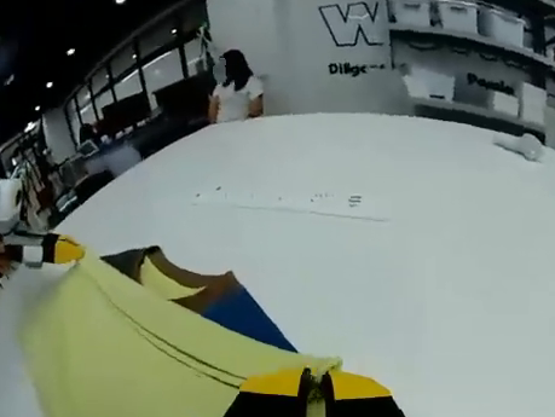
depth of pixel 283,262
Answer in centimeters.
21.3 centimeters

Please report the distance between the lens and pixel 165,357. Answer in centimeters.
14.8 centimeters

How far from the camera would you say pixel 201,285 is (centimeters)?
20.3 centimeters

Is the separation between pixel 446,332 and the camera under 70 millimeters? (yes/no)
No

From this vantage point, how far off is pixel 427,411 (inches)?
3.3 inches

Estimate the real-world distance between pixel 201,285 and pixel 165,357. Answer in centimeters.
6.9 centimeters

